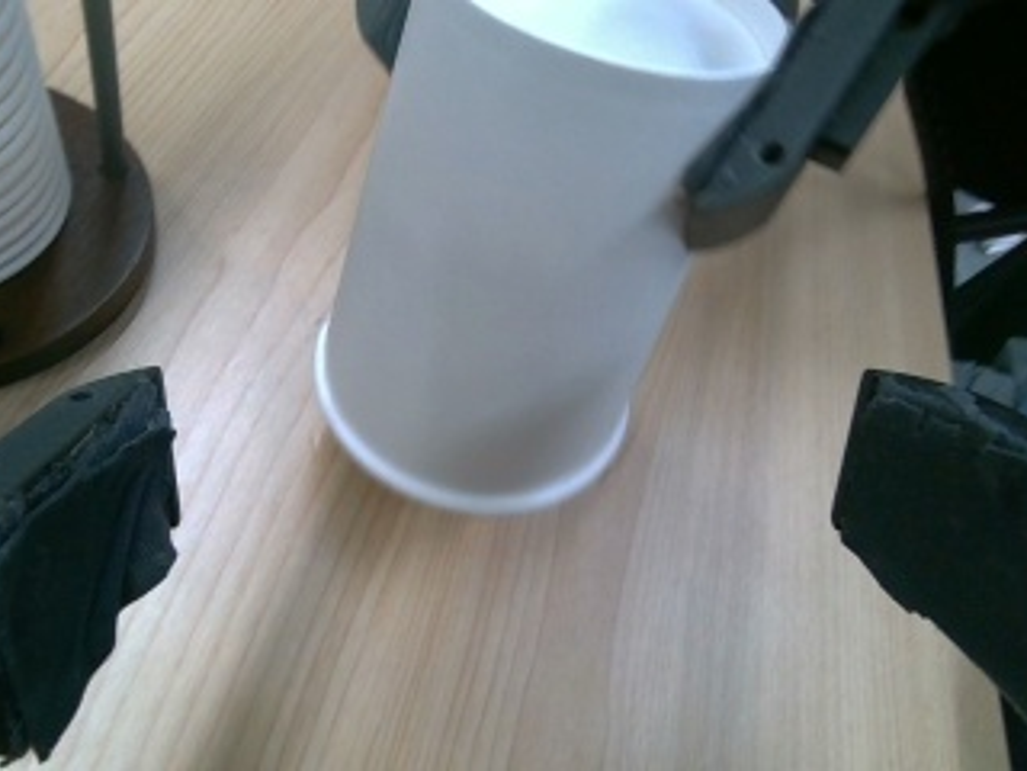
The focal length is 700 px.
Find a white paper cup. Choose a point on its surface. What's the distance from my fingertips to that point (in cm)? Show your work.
Where the fingertips would meet: pixel (492, 431), depth ≈ 11.4 cm
White paper cup: pixel (560, 104), depth ≈ 9.2 cm
Ahead = object depth - fingertip depth = 9.2 - 11.4 = -2.2 cm
Right of the fingertips ≈ 0.7 cm
Down from the fingertips ≈ -4.5 cm
Distance = sqrt(ahead^2 + right^2 + down^2) = sqrt((-2.2)^2 + 0.7^2 + (-4.5)^2) = 5.1 cm
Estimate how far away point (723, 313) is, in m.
0.250
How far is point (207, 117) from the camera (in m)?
0.237
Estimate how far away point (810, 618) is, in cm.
19.7
